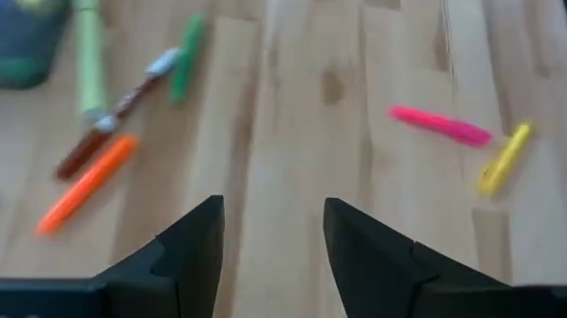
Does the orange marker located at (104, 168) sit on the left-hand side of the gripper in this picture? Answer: Yes
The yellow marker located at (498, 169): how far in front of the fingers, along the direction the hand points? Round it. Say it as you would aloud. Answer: Sixteen centimetres
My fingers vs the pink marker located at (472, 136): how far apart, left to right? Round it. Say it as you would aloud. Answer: Right eighteen centimetres
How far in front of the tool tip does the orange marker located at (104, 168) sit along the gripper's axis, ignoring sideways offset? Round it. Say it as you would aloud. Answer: Thirteen centimetres
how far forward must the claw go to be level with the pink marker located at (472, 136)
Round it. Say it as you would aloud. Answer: Eighteen centimetres
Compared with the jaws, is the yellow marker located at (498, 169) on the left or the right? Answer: Right
